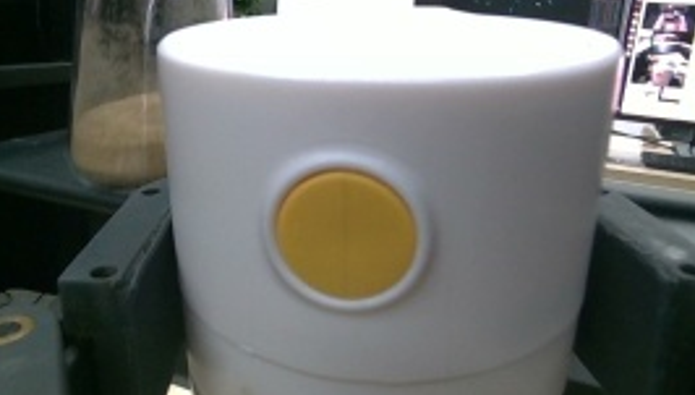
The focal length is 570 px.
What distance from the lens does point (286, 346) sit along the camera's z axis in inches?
2.64

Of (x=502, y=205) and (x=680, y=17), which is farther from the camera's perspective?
(x=680, y=17)

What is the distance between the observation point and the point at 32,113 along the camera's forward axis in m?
1.503

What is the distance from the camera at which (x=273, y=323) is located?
0.067 metres

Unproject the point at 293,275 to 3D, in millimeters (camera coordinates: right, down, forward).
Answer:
(-6, 9, 63)

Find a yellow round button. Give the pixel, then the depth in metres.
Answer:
(348, 234), 0.060 metres

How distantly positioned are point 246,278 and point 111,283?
18mm

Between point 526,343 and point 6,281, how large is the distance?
1.795 metres

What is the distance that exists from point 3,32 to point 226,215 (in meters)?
1.621

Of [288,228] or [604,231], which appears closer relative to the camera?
[288,228]

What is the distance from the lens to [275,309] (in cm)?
6.6

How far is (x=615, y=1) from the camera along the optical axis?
163.6 centimetres

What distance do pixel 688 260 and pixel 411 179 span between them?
41mm

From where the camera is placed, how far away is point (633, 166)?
1.436 metres

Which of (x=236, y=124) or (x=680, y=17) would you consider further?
(x=680, y=17)

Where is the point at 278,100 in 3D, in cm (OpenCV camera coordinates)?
(-0.7, -1.0, 5.7)

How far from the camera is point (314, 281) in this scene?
6.2 centimetres

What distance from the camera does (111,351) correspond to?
0.232 feet
